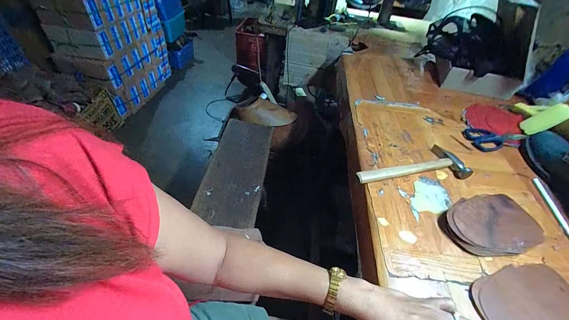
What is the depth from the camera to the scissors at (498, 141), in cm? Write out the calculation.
Edge pixels: (463, 130), (524, 138)
Real span across the line of sight ≈ 15.8 cm
Apparent span = √((524 − 463)² + (138 − 130)²) = 62 px
Focal length ≈ 250 px
Depth = focal length × real span / apparent span = 250 × 15.8 / 62 = 63.7 cm
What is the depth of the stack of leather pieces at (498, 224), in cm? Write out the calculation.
Edge pixels: (440, 229), (537, 222)
Real span across the line of sight ≈ 16.8 cm
Apparent span = √((537 − 440)² + (229 − 222)²) = 97 px
Depth = focal length × real span / apparent span = 250 × 16.8 / 97 = 43.3 cm
